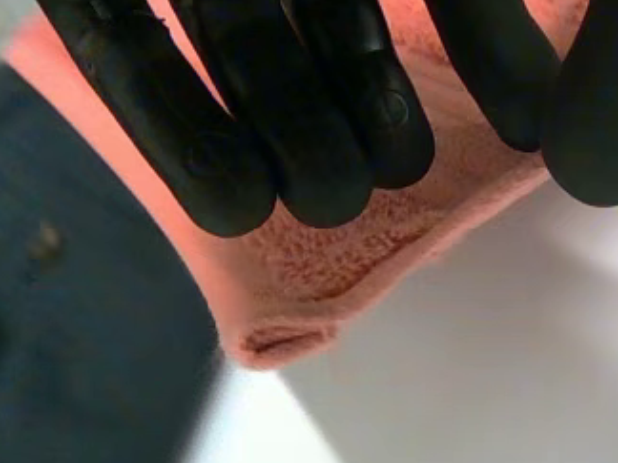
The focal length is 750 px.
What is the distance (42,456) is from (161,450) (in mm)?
40

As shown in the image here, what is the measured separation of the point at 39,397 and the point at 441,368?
13.4 cm

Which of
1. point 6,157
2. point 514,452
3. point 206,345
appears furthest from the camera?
point 6,157

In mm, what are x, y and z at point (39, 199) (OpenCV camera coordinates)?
(-105, -13, 310)

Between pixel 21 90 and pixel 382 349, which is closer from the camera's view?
pixel 382 349

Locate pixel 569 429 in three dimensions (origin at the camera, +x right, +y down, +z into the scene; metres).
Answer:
(0.064, 0.049, 0.178)

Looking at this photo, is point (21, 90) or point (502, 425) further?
point (21, 90)

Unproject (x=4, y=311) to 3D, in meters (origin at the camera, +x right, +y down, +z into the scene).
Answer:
(-0.108, 0.029, 0.284)

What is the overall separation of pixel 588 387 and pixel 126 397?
14.1cm

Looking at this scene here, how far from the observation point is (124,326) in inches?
10.21

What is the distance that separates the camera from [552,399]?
0.184 meters

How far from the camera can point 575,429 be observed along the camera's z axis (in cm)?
17.8

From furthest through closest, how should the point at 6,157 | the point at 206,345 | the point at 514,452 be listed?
1. the point at 6,157
2. the point at 206,345
3. the point at 514,452

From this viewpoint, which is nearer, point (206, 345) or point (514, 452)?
point (514, 452)

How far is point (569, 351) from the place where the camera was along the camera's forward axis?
0.616ft

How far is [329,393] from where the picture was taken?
8.41 inches

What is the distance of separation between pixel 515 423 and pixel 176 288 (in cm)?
12.5

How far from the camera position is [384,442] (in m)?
0.198

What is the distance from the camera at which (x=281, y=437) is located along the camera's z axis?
21.3 centimetres

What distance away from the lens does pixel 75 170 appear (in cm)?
31.2

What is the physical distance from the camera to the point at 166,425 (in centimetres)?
23.2

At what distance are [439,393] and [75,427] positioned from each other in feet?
0.384

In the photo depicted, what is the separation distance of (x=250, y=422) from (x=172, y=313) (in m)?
0.052
